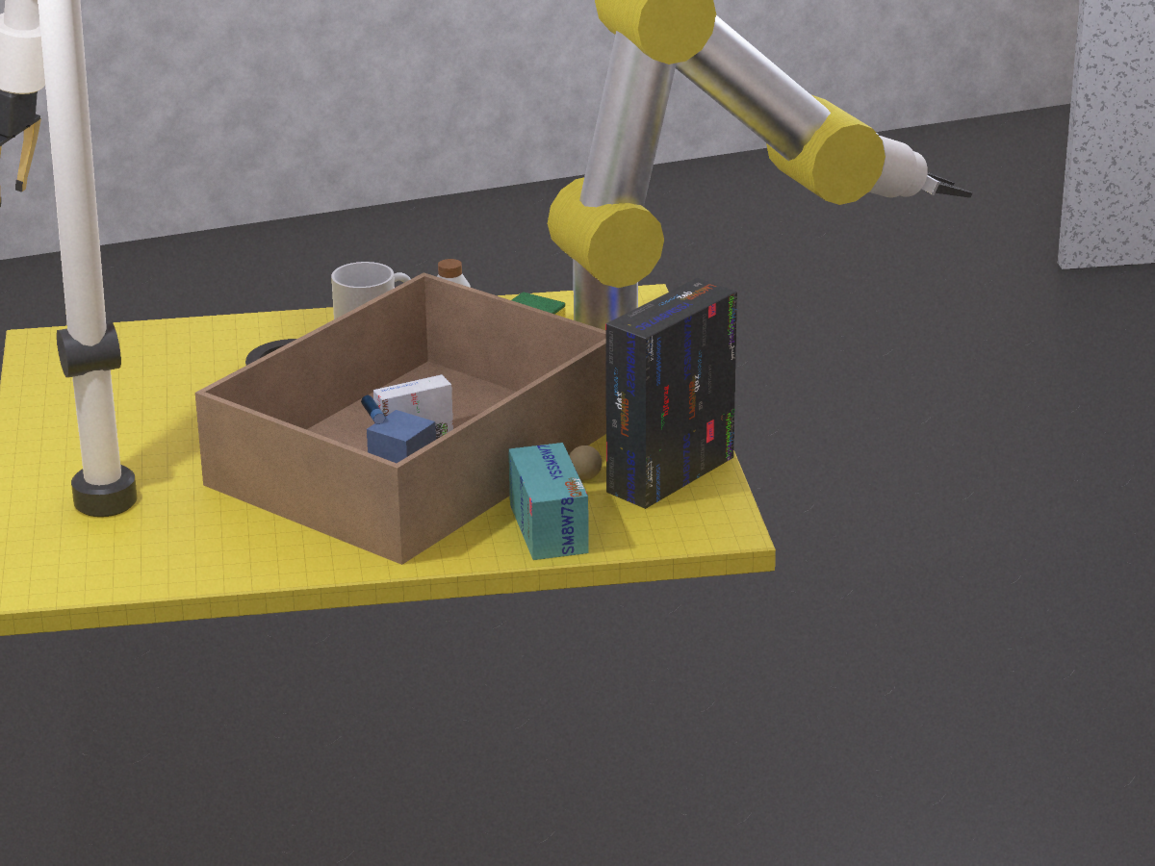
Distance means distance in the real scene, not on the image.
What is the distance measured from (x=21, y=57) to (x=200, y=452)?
526 millimetres

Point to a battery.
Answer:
[372, 409]

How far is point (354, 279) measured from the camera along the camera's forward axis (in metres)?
3.275

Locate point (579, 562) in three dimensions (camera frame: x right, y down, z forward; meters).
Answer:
(0.003, 0.141, 2.812)

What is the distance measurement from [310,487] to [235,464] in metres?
0.115

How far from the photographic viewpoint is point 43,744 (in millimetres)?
4096

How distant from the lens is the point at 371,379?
10.361ft

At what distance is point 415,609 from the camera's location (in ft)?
14.564

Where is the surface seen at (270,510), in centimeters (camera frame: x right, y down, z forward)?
(-34.5, 8.7, 291.4)

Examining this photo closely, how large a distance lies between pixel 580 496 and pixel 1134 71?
3010 millimetres

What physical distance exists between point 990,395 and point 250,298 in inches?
62.80

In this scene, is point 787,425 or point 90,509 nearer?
point 90,509

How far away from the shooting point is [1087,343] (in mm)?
5320

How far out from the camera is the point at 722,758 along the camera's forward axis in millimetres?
4043

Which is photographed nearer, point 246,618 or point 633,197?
point 633,197

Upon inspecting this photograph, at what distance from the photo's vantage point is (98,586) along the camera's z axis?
9.116 feet

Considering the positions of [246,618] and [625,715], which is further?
[246,618]

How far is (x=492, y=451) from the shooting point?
113.80 inches
